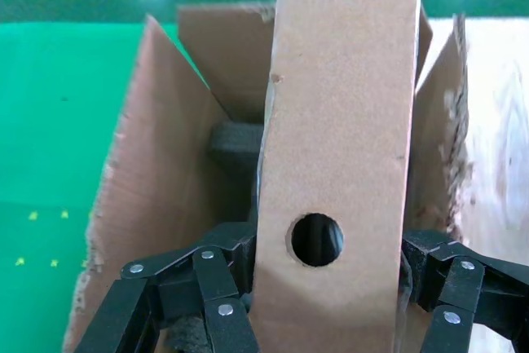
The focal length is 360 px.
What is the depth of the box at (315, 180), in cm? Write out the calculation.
Physical size ≈ 4.8 cm
Edges: (261, 176), (405, 187)
Apparent size = √((405 − 261)² + (187 − 176)²) = 144 px
Distance = focal length × physical size ÷ apparent size = 360 × 4.8 ÷ 144 = 12.0 cm
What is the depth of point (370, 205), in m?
0.12
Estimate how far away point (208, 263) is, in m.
0.11
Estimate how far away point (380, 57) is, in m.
0.12
